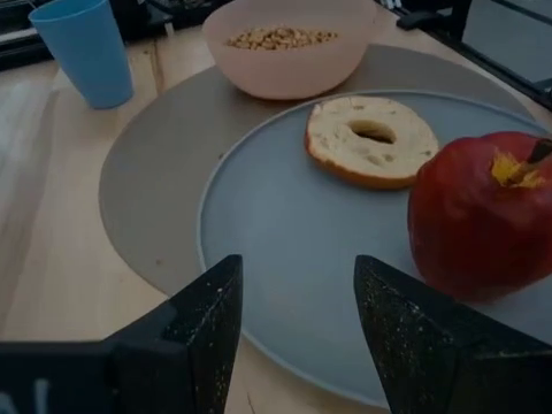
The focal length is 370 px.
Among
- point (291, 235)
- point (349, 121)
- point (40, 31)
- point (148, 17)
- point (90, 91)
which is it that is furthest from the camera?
point (148, 17)

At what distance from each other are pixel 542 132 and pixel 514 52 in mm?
2361

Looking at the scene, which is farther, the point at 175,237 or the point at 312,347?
the point at 175,237

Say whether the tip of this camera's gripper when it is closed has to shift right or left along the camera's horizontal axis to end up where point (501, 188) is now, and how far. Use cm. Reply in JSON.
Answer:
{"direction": "right", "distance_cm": 8.4}

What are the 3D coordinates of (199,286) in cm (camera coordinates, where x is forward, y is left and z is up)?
(8.2, 1.7, -1.8)

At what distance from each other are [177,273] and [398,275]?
7.27 inches

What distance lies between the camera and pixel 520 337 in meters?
0.062

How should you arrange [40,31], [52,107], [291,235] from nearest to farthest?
[291,235] → [40,31] → [52,107]

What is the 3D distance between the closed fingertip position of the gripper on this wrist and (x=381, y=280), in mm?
28

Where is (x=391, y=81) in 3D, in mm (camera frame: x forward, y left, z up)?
(383, -118, 129)

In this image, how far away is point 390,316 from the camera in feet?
0.270

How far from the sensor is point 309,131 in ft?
0.974

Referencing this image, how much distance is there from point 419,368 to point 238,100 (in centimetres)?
35.9

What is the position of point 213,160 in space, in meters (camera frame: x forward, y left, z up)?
(0.327, 0.055, 0.041)

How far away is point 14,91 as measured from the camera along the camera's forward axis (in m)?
0.488

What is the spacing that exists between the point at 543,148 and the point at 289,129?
0.210 m

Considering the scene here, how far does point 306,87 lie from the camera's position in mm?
355

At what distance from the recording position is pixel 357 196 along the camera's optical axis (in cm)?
27.1

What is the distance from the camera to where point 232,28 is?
0.404m

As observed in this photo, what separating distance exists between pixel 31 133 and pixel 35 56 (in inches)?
8.76

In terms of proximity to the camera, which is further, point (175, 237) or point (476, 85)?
point (476, 85)

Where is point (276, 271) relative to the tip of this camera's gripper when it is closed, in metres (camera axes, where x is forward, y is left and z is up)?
(0.123, 0.009, -0.020)

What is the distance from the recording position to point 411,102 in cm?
32.4

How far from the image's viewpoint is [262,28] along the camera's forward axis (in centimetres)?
41.4

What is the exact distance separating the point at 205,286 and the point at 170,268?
17.8 cm

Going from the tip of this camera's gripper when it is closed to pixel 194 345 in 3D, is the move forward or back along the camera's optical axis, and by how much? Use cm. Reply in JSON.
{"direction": "back", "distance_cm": 5.0}

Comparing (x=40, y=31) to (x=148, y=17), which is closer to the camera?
(x=40, y=31)
